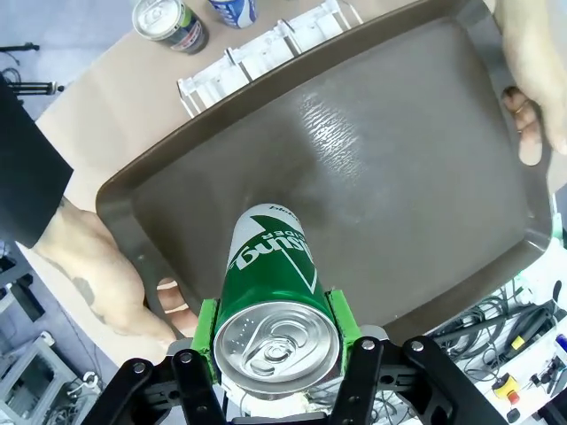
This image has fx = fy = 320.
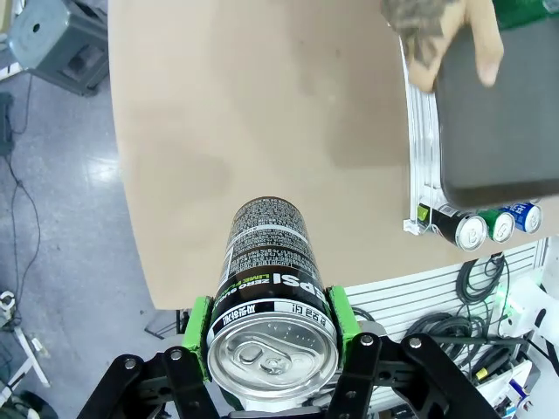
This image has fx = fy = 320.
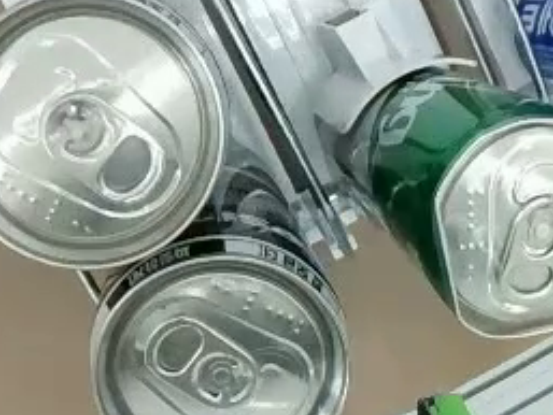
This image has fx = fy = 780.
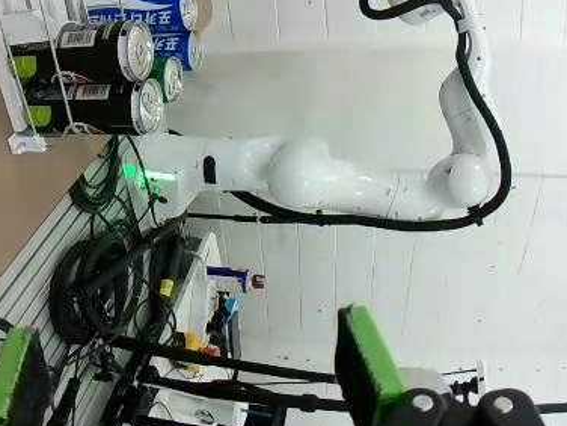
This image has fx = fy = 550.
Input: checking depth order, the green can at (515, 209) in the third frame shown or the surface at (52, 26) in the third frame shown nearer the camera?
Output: The surface at (52, 26) in the third frame shown
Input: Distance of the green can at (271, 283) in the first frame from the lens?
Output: Approx. 12.5cm
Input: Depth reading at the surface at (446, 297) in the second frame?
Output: Approx. 77.2cm
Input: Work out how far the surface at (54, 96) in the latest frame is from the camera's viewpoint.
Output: Approx. 48.0cm
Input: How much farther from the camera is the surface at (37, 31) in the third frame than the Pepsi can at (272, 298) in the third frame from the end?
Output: 2.5cm
